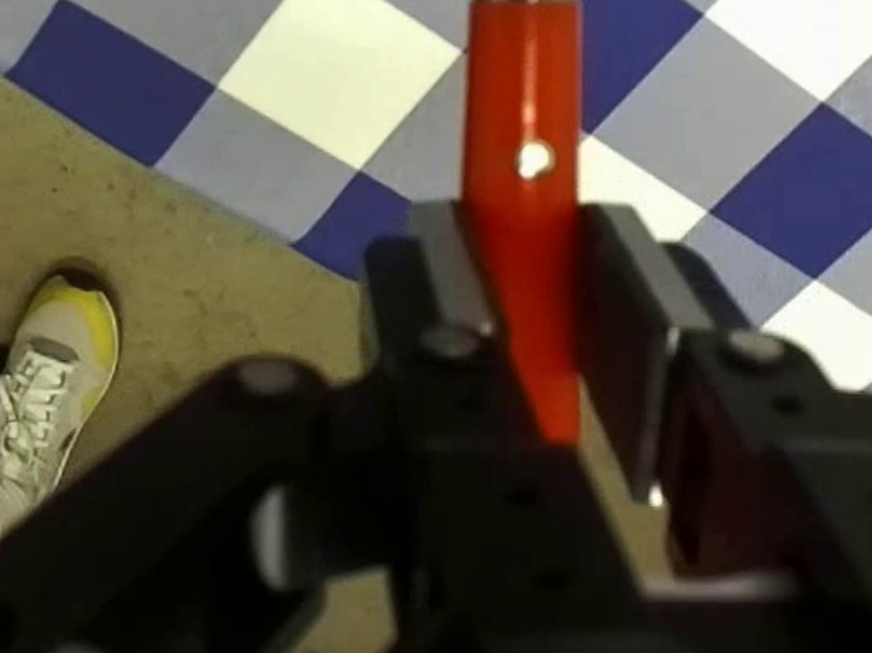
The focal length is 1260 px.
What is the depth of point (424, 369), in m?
0.127
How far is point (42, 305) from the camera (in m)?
1.219
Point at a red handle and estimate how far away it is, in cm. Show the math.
Location: (521, 73)
Edge pixels: (469, 221), (574, 222)
Size in pixels = sqrt((574 - 469)^2 + (222 - 221)^2) = 105 px
Real size ≈ 1.3 cm
Distance = focal length * real size / size in pixels = 1260 * 1.3 / 105 = 15.6 cm
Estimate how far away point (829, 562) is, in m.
0.092
